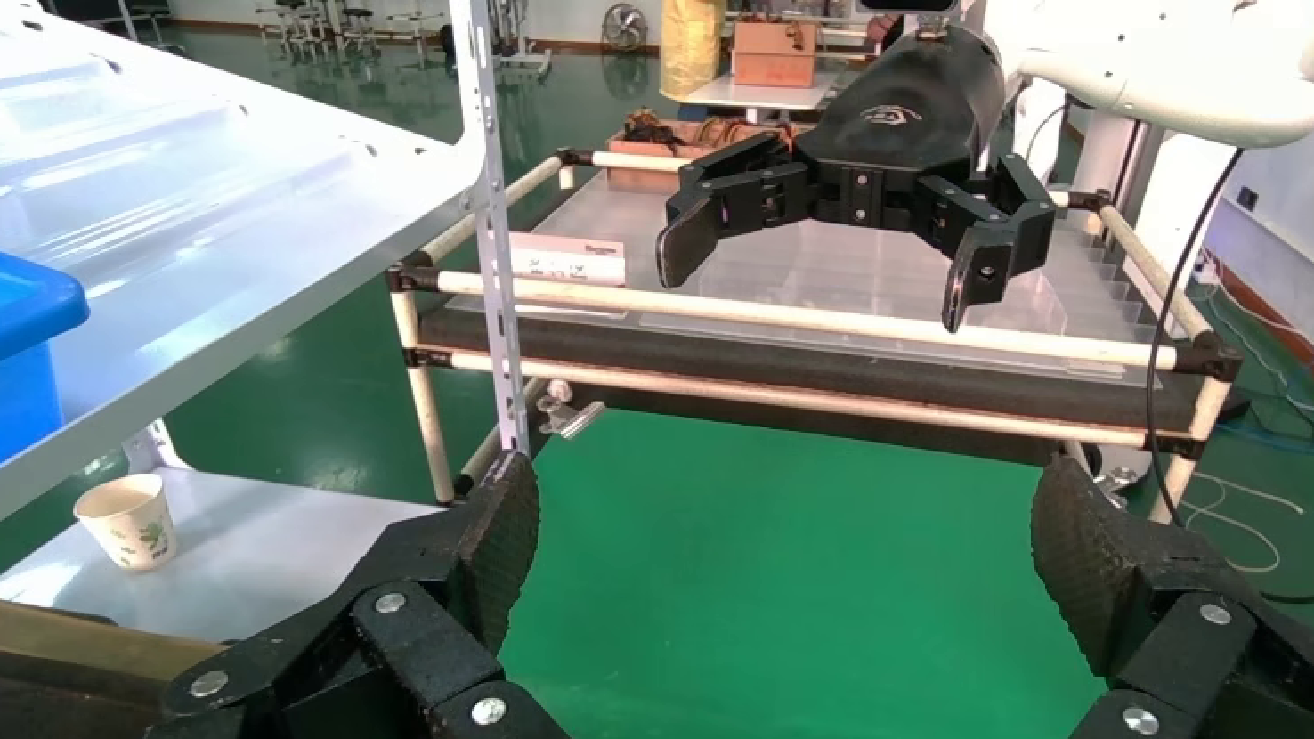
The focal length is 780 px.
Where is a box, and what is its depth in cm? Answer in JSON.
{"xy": [775, 48], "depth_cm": 275.6}
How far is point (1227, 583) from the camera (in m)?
0.114
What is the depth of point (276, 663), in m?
0.097
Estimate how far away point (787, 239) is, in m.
1.235
